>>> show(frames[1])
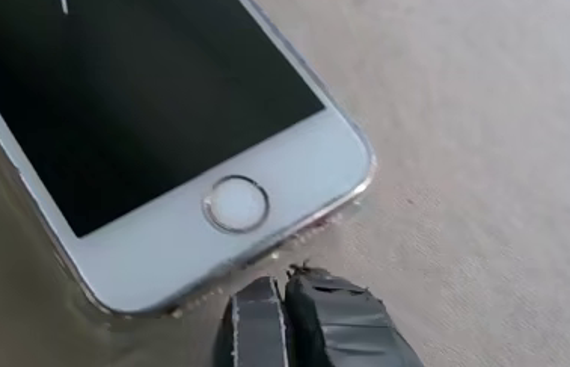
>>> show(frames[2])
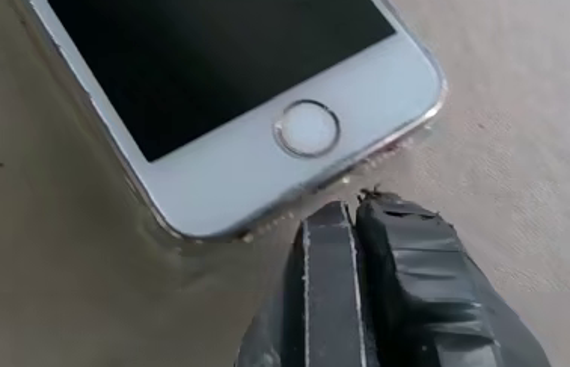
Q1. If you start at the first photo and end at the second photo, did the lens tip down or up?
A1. down

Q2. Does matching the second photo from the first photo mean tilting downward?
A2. yes

